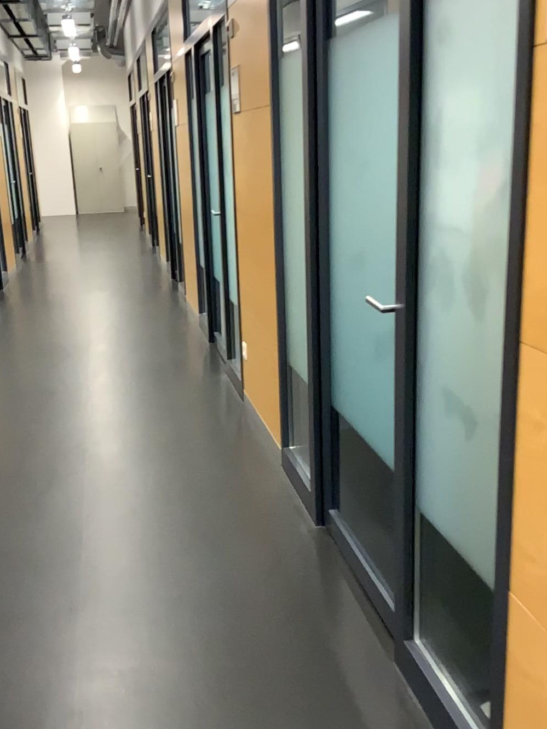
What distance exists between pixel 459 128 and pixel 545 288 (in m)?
0.55

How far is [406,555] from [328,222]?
1.19 metres

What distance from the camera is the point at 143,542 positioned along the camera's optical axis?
3.22m

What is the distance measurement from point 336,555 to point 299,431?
1.79 feet

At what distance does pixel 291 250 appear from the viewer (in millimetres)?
3195

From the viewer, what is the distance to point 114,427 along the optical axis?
176 inches

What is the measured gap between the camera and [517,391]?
5.19ft

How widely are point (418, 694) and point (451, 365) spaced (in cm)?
87

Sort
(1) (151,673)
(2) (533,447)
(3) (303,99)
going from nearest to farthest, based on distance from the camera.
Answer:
1. (2) (533,447)
2. (1) (151,673)
3. (3) (303,99)

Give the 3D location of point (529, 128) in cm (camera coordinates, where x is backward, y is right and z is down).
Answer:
(-147, 42, -39)

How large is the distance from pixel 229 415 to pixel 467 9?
10.3ft

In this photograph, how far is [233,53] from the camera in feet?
13.2

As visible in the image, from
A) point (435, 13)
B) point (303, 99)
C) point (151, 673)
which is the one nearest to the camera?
point (435, 13)

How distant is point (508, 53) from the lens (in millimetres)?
1537

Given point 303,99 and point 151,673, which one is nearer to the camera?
point 151,673

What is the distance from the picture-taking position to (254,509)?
11.4 feet

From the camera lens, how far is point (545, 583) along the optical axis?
154 cm

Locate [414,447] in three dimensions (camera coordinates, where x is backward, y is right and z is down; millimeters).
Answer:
(-2245, 361, 215)

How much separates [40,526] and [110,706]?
1215 mm

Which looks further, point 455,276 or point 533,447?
point 455,276

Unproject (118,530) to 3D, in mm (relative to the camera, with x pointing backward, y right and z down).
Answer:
(-3322, -596, 639)

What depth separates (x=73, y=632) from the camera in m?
2.63
